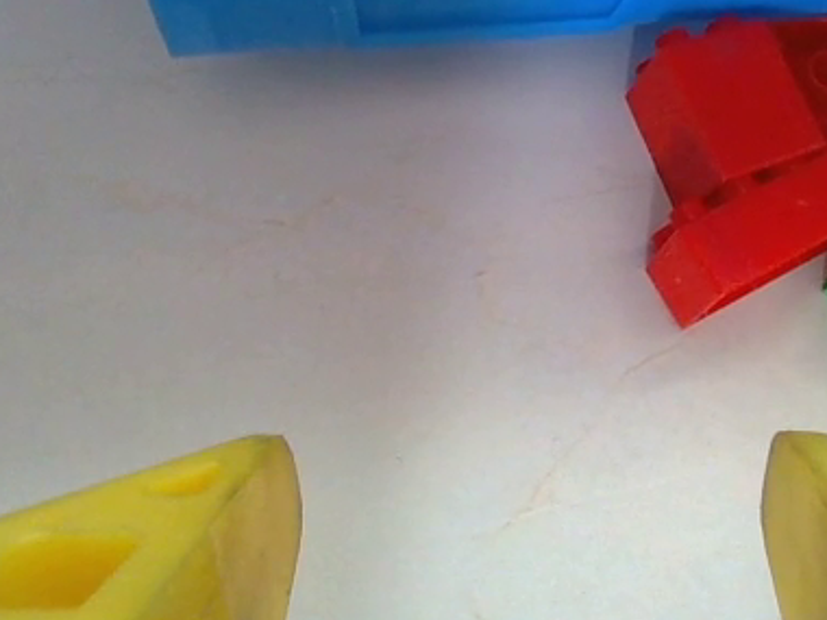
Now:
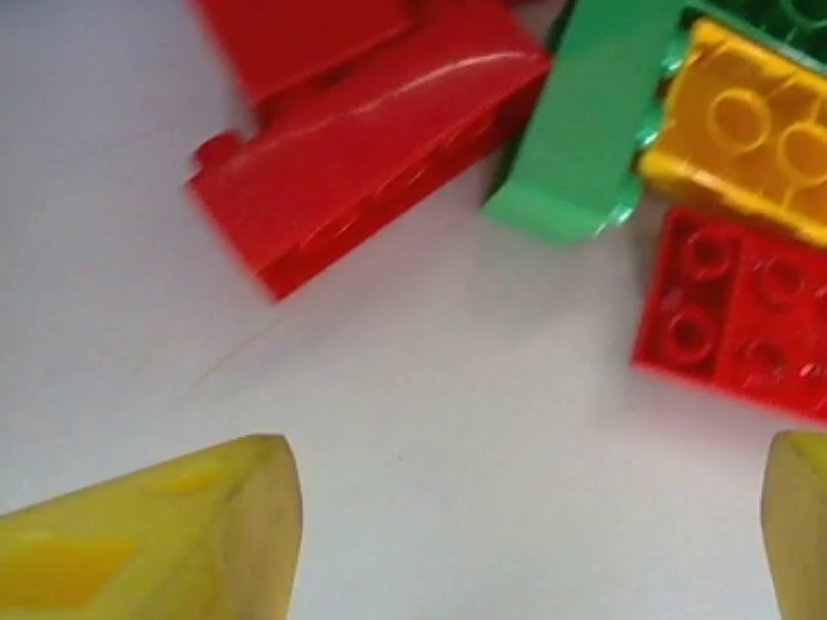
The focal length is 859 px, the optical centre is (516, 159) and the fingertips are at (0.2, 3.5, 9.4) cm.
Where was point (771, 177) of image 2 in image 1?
out of view
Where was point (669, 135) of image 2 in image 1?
out of view
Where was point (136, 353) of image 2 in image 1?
[581, 348]
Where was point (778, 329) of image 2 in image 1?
out of view
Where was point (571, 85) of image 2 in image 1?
out of view
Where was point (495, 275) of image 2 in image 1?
out of view
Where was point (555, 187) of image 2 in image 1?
out of view
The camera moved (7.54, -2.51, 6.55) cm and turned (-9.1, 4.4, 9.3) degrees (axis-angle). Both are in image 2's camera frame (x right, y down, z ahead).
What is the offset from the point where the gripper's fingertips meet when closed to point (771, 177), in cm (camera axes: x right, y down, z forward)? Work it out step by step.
In image 1: out of view, so can't triangulate
Estimated depth ≈ 17.0 cm
Right of the camera = (x - centre x) · depth / focal length = (771 - 516) · 17.0 / 859 = 5.0 cm
Down from the camera = (y - centre y) · depth / focal length = (177 - 159) · 17.0 / 859 = 0.4 cm
From the fingertips = (right, down, depth) - fingertips = (5.0, 0.4, 17.0) - (0.2, 3.5, 9.4) = (4.8, -3.1, 7.6) cm
Would closing now pinch that exact spot? no
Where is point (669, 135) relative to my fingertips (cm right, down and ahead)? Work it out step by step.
In image 1: out of view, so can't triangulate
Estimated depth ≈ 16.6 cm
Right of the camera = (x - centre x) · depth / focal length = (669 - 516) · 16.6 / 859 = 3.0 cm
Down from the camera = (y - centre y) · depth / focal length = (135 - 159) · 16.6 / 859 = -0.5 cm
From the fingertips = (right, down, depth) - fingertips = (3.0, -0.5, 16.6) - (0.2, 3.5, 9.4) = (2.8, -4.0, 7.2) cm
Would closing now pinch that exact spot? no
